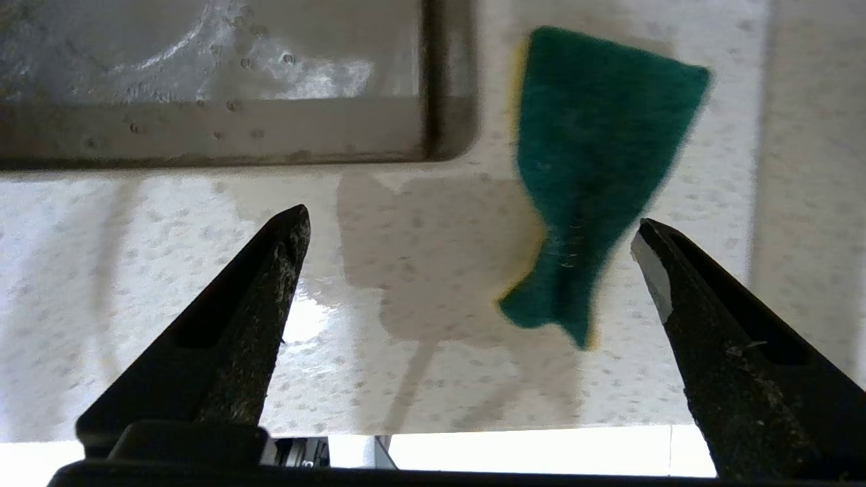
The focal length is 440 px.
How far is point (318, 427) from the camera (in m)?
0.176
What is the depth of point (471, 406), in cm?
17.4
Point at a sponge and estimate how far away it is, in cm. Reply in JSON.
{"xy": [611, 95], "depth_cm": 14.8}
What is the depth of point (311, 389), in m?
0.172
